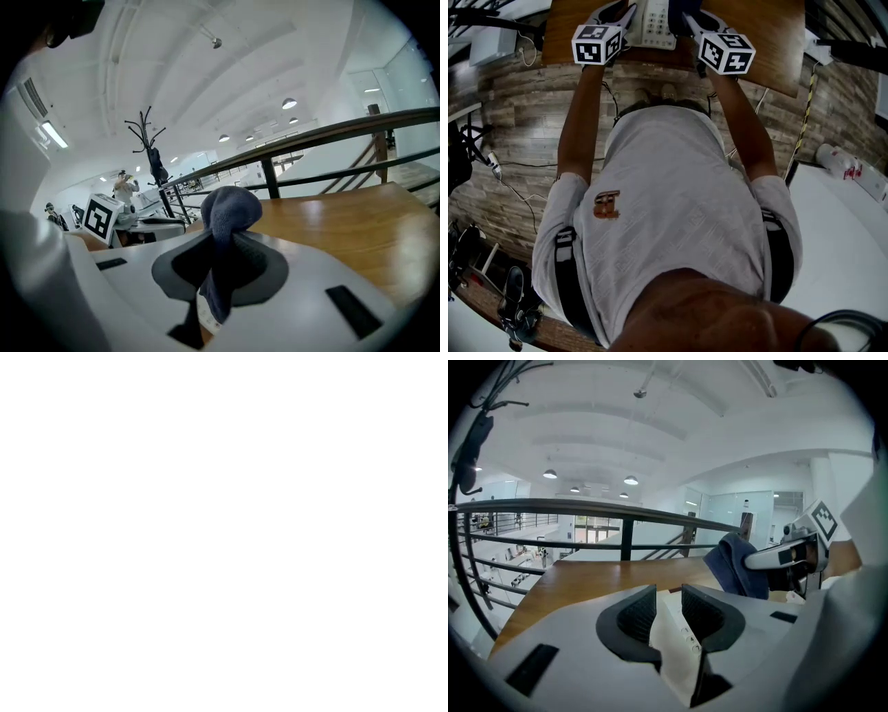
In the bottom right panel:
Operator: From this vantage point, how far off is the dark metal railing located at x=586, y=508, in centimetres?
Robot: 42.1
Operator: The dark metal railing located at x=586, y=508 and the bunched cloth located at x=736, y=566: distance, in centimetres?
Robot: 62.0
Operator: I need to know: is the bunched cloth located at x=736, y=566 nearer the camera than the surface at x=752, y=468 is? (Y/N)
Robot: Y
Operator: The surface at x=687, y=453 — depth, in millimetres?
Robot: 3459
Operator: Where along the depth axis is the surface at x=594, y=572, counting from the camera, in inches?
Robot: 14.3
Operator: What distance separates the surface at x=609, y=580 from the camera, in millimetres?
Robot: 348
